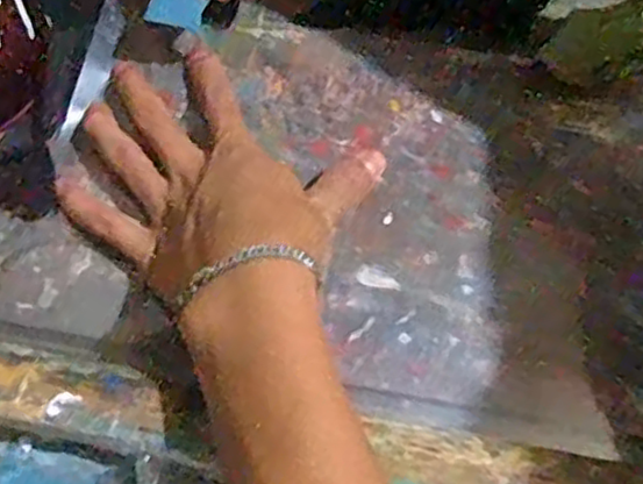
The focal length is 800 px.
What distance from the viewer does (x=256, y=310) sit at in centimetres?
28.0

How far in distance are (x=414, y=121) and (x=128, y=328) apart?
17.4 centimetres

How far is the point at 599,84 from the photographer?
1.360ft

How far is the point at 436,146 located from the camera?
40.4 centimetres

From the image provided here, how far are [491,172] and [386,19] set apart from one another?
10.1cm

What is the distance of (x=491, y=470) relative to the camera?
0.31m

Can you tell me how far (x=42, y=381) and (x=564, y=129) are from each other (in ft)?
0.90

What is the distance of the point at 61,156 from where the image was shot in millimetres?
383

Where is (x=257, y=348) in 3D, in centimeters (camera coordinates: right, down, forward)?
(-2.2, 3.6, 27.5)

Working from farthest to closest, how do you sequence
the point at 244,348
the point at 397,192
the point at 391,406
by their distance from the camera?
the point at 397,192 → the point at 391,406 → the point at 244,348

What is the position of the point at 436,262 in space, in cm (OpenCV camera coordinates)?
(5.2, 0.9, 37.8)

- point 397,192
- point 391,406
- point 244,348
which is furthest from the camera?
point 397,192

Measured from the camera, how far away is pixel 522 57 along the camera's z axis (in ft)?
1.37

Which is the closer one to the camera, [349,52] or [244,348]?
[244,348]

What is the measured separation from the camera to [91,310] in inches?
14.04

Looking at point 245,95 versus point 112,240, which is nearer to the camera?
point 112,240

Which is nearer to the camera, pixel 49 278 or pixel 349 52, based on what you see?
pixel 49 278

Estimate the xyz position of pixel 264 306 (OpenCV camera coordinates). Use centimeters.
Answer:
(-2.0, 2.2, 28.1)

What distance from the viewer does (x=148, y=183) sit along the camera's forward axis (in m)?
0.36

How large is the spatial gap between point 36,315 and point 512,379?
8.30 inches

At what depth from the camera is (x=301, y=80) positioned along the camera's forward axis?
16.28 inches

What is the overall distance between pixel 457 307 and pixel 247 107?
0.466 ft

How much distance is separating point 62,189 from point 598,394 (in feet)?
0.84
